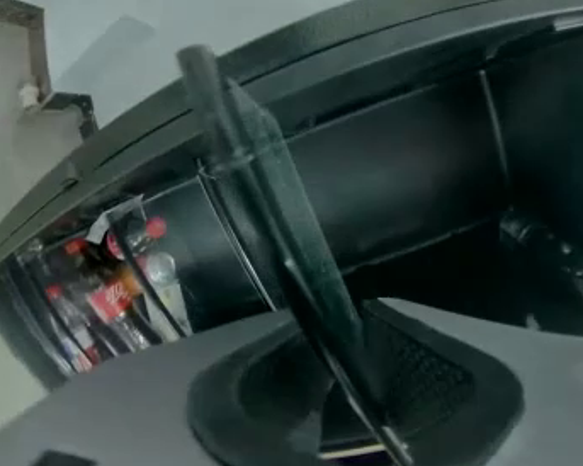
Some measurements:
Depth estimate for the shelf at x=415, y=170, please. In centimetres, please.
about 39.2 cm

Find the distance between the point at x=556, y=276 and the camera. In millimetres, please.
about 217 mm

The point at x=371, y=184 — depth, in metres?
about 0.419 m

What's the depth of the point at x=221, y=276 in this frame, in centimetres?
about 55.0 cm

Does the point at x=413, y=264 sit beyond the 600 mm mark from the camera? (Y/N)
N

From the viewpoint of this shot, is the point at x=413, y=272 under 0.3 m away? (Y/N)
N

